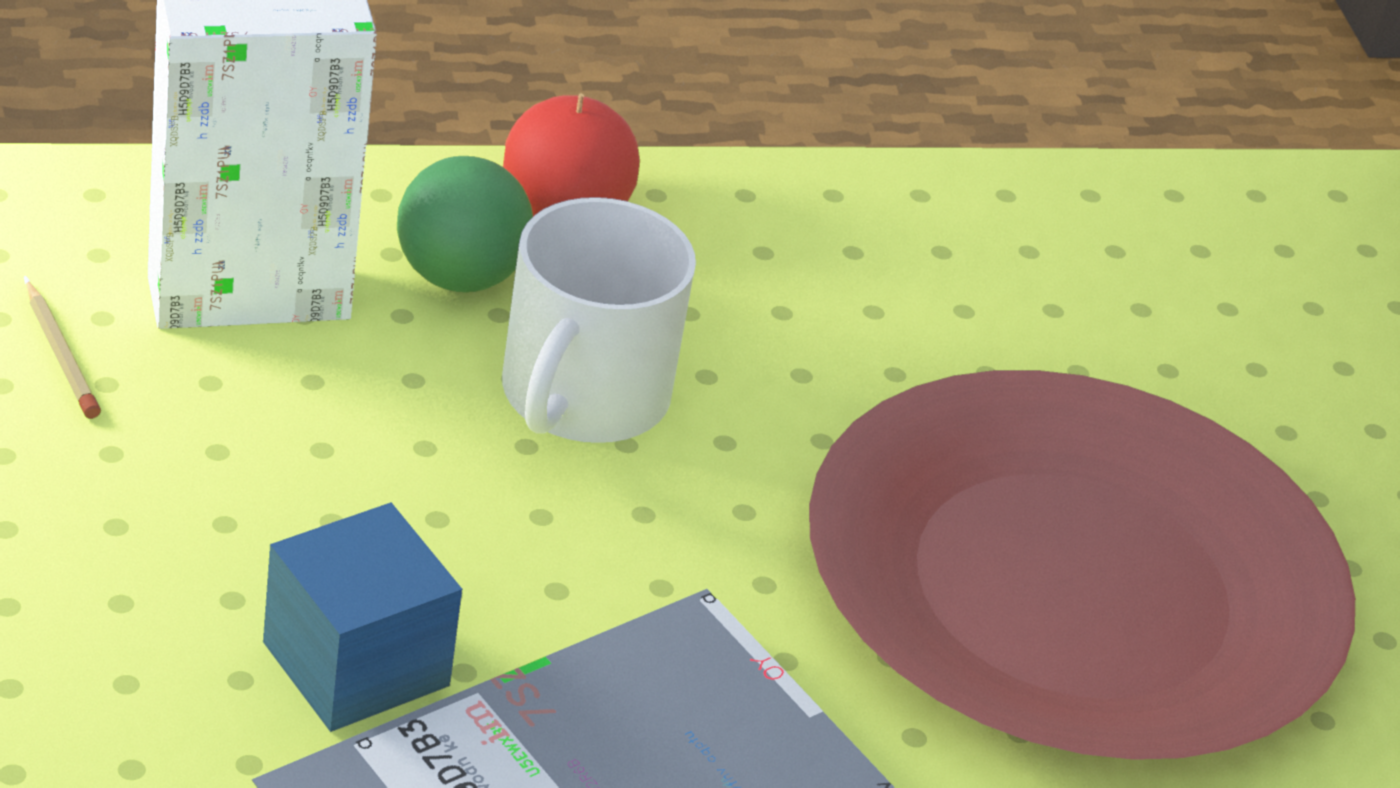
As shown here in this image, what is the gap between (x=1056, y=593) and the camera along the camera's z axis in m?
1.43

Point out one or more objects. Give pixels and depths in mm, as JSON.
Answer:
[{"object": "mug", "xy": [593, 345], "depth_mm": 1426}, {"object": "plate", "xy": [1082, 564], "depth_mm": 1443}]

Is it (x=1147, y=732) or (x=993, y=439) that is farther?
(x=993, y=439)

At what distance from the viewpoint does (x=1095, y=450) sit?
1.50 m

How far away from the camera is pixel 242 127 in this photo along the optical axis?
141.4 centimetres

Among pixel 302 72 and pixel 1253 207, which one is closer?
pixel 302 72

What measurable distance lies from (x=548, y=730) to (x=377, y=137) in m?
1.83

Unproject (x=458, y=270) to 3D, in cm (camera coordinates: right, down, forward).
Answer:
(-11.6, -5.9, 149.8)

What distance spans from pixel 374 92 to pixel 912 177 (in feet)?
5.05

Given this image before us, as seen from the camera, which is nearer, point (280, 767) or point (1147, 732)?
point (280, 767)

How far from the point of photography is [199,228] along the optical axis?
144.6 cm

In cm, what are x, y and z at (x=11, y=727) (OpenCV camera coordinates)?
(-28.3, 13.7, 128.1)

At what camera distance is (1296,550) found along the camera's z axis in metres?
1.45

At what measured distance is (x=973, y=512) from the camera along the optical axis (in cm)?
145.9

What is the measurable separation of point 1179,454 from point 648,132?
5.555 ft

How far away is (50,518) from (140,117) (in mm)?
1714

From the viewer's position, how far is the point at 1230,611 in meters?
1.43

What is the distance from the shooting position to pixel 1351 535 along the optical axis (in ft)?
4.89
